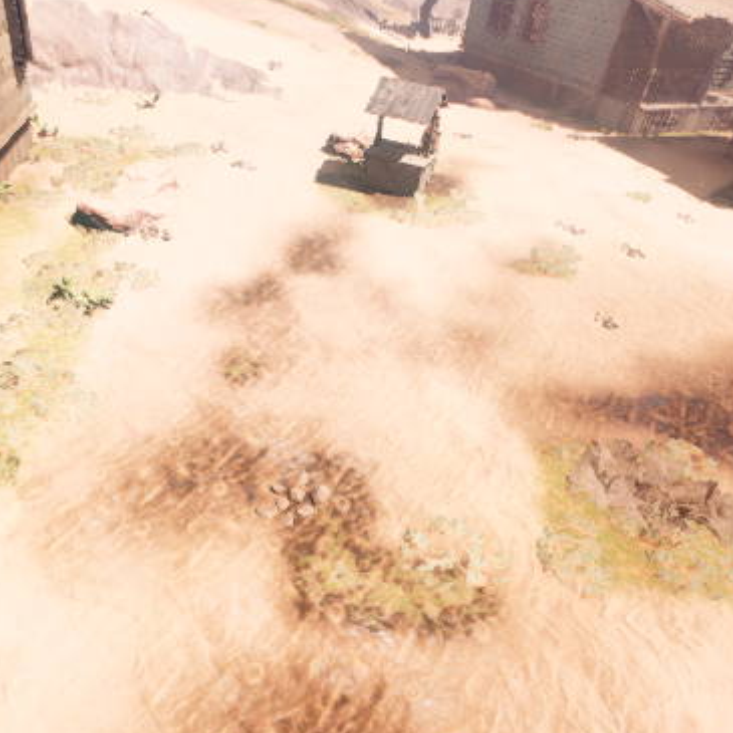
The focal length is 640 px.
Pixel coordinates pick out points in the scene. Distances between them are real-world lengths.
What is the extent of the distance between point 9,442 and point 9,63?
9.98m

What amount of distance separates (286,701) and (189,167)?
13.1 metres

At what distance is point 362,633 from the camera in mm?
6051

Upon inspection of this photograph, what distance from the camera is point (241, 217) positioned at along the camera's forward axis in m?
13.4

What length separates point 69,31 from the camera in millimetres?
19283

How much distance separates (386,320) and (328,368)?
5.97 feet

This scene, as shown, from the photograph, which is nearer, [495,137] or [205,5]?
[495,137]

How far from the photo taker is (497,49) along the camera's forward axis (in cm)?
2728

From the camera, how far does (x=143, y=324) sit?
9.63 meters

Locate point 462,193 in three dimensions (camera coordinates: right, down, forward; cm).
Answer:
(226, -420, 1599)

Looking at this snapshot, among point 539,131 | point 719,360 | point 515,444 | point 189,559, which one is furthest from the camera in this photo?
point 539,131

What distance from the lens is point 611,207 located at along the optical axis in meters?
16.5

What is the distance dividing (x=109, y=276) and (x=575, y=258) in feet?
29.9

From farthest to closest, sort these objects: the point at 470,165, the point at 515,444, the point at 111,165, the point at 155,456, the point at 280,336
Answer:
1. the point at 470,165
2. the point at 111,165
3. the point at 280,336
4. the point at 515,444
5. the point at 155,456

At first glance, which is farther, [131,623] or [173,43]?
[173,43]

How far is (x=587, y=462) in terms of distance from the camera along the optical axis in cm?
774

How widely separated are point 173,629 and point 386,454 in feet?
11.1

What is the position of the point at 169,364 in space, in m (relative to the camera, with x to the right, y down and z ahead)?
(-2.84, -0.03, 8.93)

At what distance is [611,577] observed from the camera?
23.1ft

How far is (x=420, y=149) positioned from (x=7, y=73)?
9.39 m

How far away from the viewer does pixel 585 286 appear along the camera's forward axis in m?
12.7

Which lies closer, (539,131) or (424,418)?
(424,418)

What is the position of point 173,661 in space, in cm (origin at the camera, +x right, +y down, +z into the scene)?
(-172, 260, 549)
